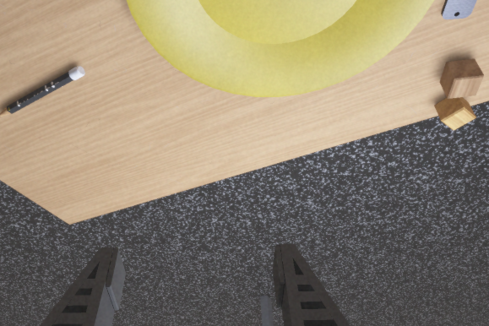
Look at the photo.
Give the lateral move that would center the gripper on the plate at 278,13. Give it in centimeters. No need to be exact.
For the plate at 278,13: 5 centimeters right.
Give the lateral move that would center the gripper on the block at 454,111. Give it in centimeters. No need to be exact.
For the block at 454,111: 23 centimeters right.
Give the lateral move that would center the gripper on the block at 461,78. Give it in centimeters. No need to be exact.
For the block at 461,78: 21 centimeters right.
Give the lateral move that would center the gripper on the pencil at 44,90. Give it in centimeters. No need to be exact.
For the pencil at 44,90: 15 centimeters left.
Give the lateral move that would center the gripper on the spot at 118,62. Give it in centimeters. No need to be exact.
For the spot at 118,62: 8 centimeters left.
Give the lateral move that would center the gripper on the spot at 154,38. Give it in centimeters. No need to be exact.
For the spot at 154,38: 4 centimeters left.
